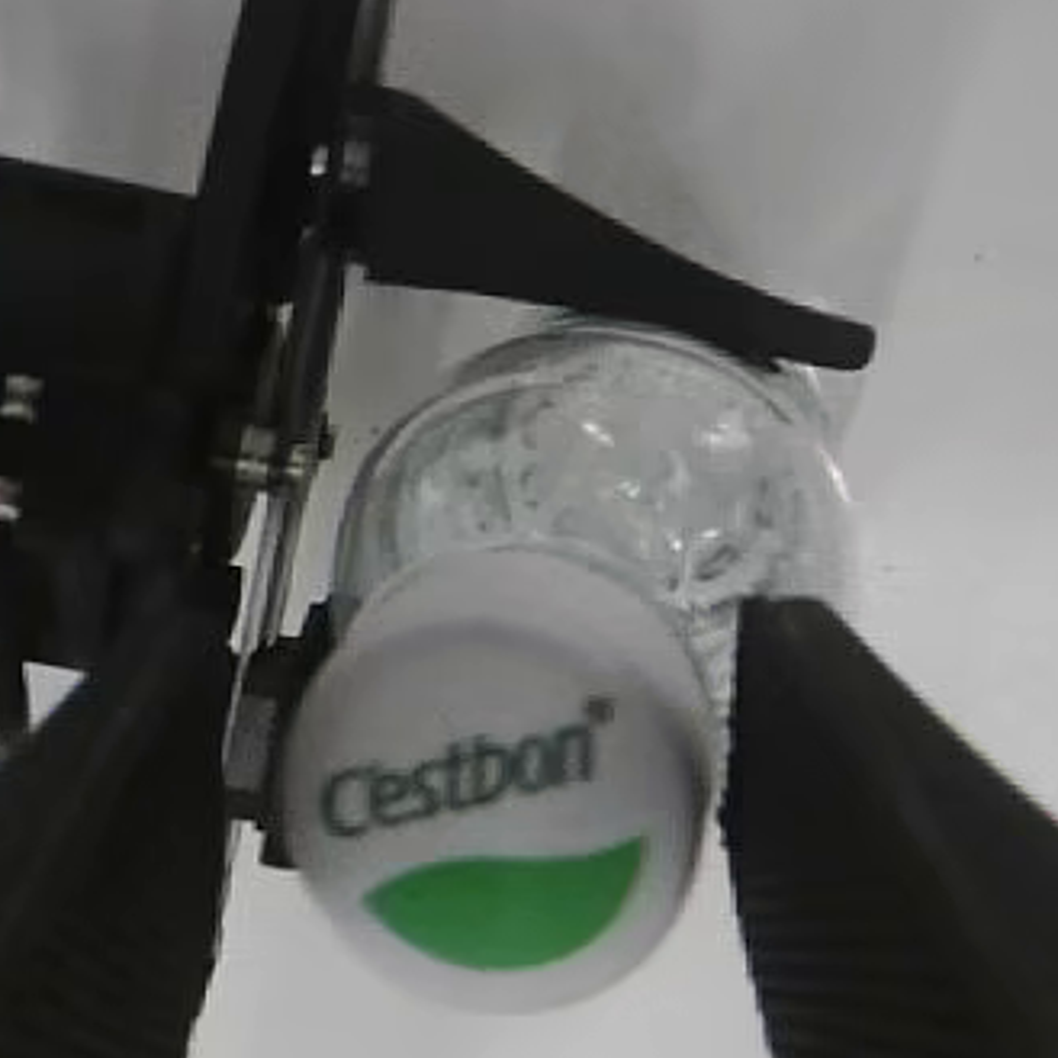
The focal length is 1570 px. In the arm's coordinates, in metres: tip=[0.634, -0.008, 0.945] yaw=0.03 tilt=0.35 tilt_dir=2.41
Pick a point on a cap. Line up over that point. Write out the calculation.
Cap: pixel (493, 789)
Spot straight below the gripper: (478, 722)
Offset right in the picture ≈ 0.004 m
Offset up in the picture ≈ 0.000 m
Picture right, in the arm's axes = (cos(yaw), sin(yaw)) = (cos(0.03), sin(0.03)) = (1.000, 0.030)
Picture up, in the arm's axes = (-sin(yaw), cos(yaw)) = (-0.030, 1.000)
Move = offset right × picture right + offset up × picture up = 0.004 × (1.000, 0.030) + 0.000 × (-0.030, 1.000) = (0.004, 0.000) m
Target = tip + move = (0.634, -0.008) + (0.004, 0.000) = (0.638, -0.008) m
Distance to move = √(0.004² + 0.000²) = 0.004 m
Already lined up (within 0.02 m)? 0.004 < 0.02, so yes
